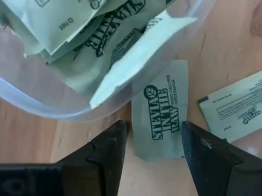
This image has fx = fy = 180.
gripper axis vs the packet located at [162, 111]: inside 3.2 cm? Return JSON. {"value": true}
How far is the packet located at [162, 111] from me, looking through this camera? Answer in cm. Roughly is fine. Return JSON. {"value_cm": 11}
